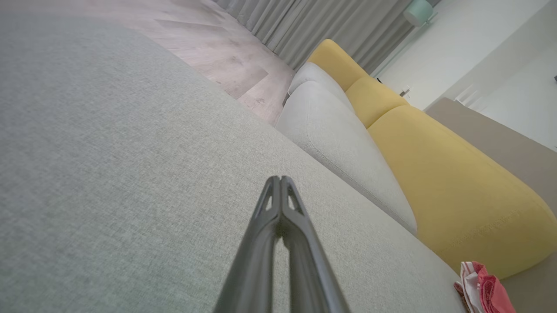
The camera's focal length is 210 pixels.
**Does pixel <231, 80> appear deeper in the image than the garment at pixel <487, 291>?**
Yes

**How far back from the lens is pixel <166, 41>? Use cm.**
121.8

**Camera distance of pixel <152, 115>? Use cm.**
21.2

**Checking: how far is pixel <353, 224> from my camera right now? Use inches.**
12.5

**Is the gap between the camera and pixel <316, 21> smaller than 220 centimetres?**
No

